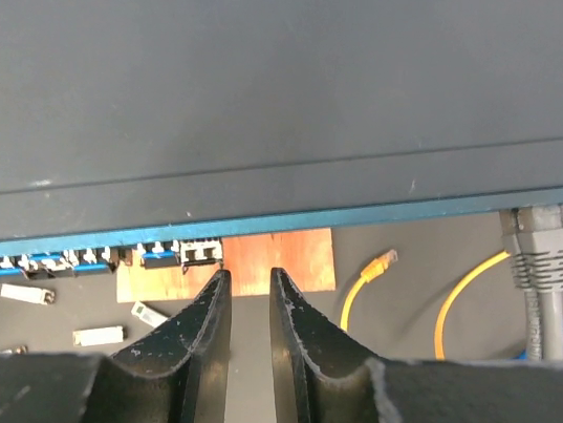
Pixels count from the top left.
Tell me how far it is between the spot at (x=98, y=79) and the spot at (x=183, y=225). (Unit: millimetres) Just the number. 57
depth check: the spot at (x=98, y=79) vs the spot at (x=544, y=354), which is farther spot at (x=544, y=354)
distance camera the spot at (x=499, y=175)
(Unit: millimetres) Just the number. 138
